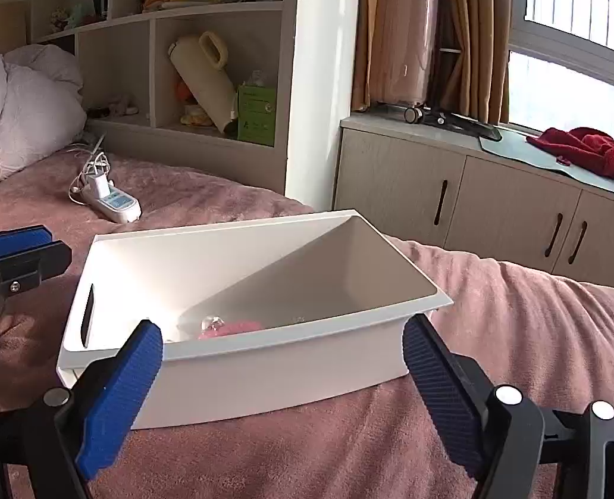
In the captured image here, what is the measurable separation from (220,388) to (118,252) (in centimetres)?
18.1

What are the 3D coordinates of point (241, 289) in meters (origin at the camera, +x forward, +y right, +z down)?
(0.402, -0.072, 0.045)

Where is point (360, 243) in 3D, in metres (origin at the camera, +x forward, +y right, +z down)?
(0.406, 0.059, -0.006)

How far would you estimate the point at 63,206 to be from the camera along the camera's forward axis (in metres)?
0.573

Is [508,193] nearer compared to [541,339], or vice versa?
[541,339]

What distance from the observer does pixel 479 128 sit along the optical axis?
42.72 inches

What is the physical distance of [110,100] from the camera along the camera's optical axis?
3.240 ft

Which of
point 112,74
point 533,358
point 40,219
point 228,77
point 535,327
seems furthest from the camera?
point 112,74

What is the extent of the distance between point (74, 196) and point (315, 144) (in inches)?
21.76

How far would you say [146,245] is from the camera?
0.341m

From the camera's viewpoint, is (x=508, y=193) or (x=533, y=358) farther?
(x=508, y=193)

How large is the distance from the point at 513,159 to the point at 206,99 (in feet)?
2.580

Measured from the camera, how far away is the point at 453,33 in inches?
41.10

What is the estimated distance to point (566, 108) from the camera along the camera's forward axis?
1174mm

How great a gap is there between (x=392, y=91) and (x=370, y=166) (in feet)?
0.914

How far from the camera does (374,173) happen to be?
1.010 meters

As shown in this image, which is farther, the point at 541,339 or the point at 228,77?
the point at 228,77

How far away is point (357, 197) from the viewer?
1.065 metres

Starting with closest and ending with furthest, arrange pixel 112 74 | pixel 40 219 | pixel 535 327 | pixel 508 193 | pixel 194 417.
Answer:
1. pixel 194 417
2. pixel 535 327
3. pixel 40 219
4. pixel 508 193
5. pixel 112 74

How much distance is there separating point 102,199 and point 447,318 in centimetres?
58.9

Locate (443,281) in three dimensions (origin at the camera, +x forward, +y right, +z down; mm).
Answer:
(453, 178, 44)

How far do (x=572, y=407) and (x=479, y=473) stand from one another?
31.6 centimetres

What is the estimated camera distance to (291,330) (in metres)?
0.239
